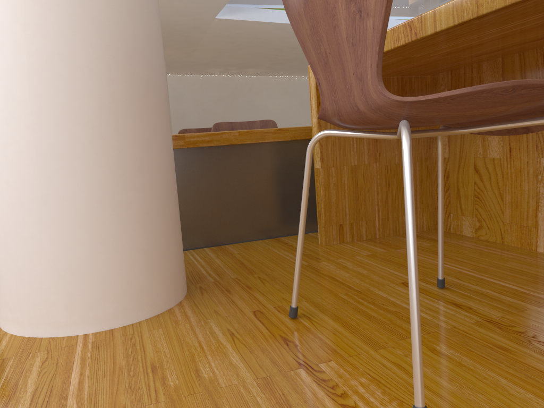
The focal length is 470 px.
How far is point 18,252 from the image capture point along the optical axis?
933mm

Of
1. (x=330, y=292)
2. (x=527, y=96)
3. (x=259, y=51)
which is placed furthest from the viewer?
(x=259, y=51)

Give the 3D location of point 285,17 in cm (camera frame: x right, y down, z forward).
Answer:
(23, -326, 822)

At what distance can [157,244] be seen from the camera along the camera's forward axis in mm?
1031

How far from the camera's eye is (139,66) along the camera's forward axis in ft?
3.24

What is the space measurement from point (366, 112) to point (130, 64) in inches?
21.0

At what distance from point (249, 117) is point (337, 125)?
12.3 m

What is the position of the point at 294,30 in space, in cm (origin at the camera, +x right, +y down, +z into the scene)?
(4, -31, 84)

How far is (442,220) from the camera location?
3.31 ft

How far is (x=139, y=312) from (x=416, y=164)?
1110 millimetres

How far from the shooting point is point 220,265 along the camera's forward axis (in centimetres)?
142

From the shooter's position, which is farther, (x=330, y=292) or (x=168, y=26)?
(x=168, y=26)

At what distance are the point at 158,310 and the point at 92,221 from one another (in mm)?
247

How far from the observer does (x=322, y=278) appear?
122cm

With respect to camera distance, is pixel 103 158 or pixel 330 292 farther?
pixel 330 292

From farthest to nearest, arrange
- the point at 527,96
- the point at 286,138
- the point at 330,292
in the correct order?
the point at 286,138, the point at 330,292, the point at 527,96

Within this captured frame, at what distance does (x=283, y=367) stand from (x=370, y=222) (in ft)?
3.18

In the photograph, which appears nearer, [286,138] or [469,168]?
[469,168]

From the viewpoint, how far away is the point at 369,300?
102cm

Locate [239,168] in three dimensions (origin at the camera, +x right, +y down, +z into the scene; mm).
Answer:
(-119, -131, 1721)

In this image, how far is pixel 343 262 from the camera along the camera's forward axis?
1.36 metres

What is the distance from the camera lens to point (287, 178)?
70.4 inches

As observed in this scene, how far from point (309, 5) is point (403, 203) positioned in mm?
1066
